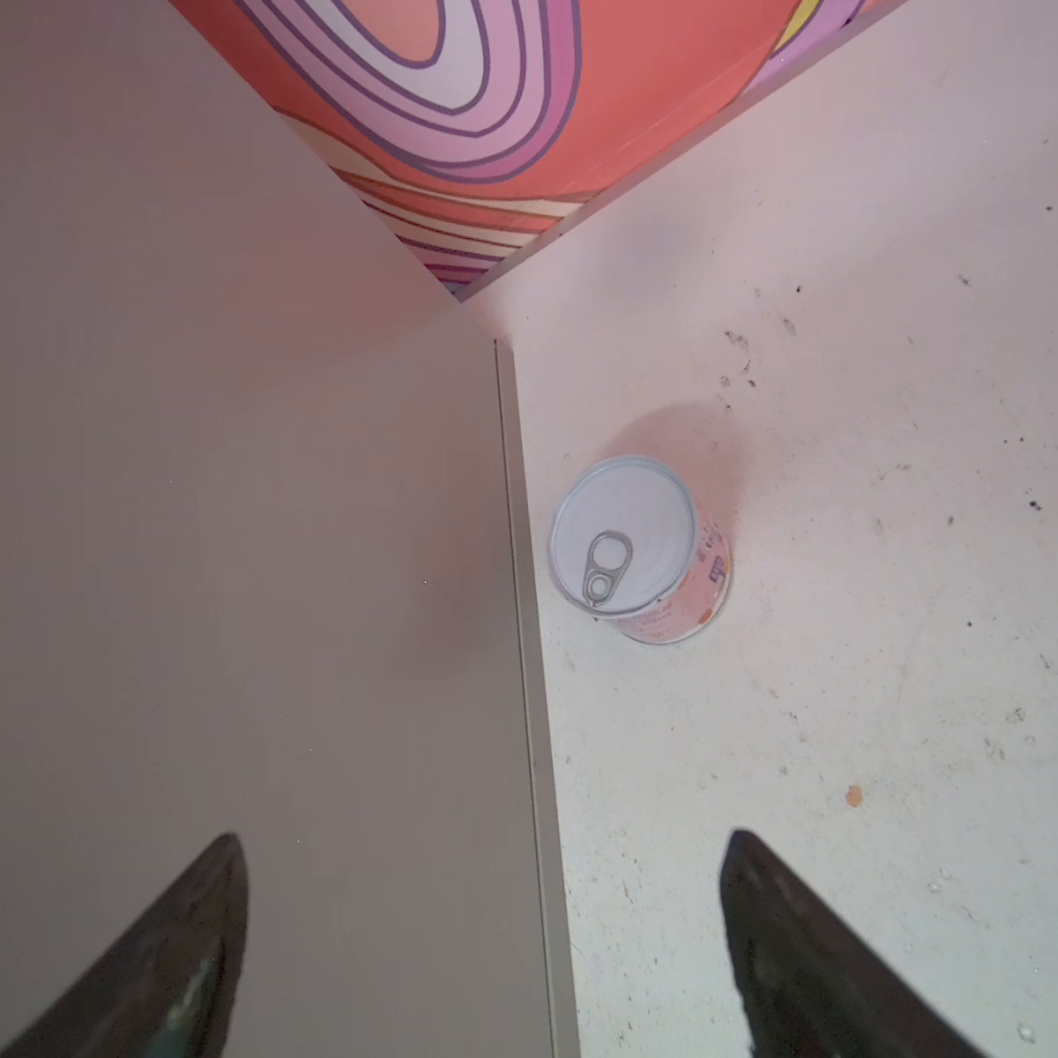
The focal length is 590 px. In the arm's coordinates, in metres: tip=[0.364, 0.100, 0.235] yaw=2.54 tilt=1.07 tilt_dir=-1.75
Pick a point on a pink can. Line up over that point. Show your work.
Pink can: pixel (637, 549)
Where the gripper would land: (776, 848)
Gap right in the picture ≈ -0.022 m
Gap up in the picture ≈ 0.115 m
Picture right, in the arm's axes = (cos(yaw), sin(yaw)) = (cos(2.54), sin(2.54)) = (-0.824, 0.566)
Picture up, in the arm's axes = (-sin(yaw), cos(yaw)) = (-0.566, -0.824)
Move = gap right * picture right + gap up * picture up = -0.022 * (-0.824, 0.566) + 0.115 * (-0.566, -0.824) = (-0.047, -0.107) m
New position = tip + move = (0.364, 0.100) + (-0.047, -0.107) = (0.317, -0.007) m
Distance to move = sqrt((-0.047)^2 + (-0.107)^2) = 0.117 m
Lined up before moving (within 0.02 m)? 0.117 >= 0.02, so no
